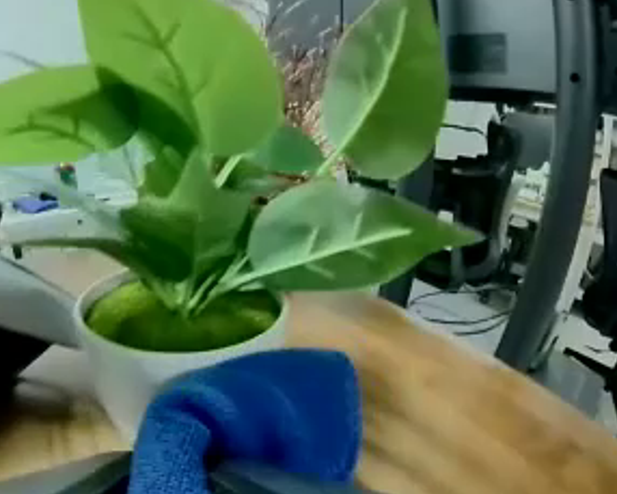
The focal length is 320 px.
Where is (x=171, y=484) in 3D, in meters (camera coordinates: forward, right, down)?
(0.064, -0.030, 0.060)

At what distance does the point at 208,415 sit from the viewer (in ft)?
0.295

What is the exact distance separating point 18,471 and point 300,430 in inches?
5.94

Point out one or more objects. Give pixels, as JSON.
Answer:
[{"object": "white round flower pot", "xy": [139, 359]}]

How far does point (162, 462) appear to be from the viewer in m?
0.069

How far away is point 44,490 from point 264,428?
0.070m

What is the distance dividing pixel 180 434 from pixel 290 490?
3.6 centimetres

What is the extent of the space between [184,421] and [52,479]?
43mm

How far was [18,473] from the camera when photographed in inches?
3.74

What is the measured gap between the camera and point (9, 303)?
0.378 ft

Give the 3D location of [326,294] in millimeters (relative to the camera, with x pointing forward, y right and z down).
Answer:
(362, 21, 50)

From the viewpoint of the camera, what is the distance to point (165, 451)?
73mm

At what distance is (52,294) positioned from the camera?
13.2 centimetres

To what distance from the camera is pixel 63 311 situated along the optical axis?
135mm

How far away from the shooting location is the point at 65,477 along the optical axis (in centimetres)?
5.5
